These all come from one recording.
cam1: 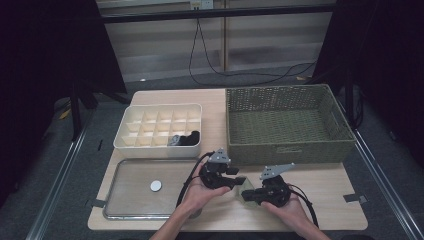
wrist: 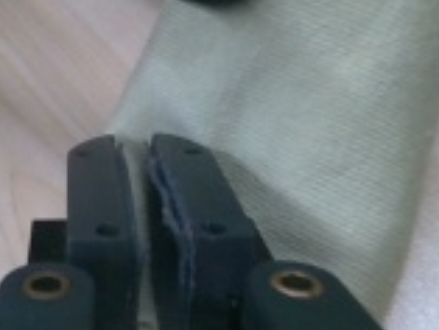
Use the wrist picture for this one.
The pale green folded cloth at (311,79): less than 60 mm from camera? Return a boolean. False
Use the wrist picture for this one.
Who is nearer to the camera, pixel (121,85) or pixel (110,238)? pixel (110,238)
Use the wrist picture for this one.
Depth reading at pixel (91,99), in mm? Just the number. 148
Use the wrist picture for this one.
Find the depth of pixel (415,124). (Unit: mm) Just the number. 90
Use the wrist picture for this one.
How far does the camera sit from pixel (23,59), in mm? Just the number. 157
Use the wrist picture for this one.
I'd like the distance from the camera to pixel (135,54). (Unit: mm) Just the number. 152
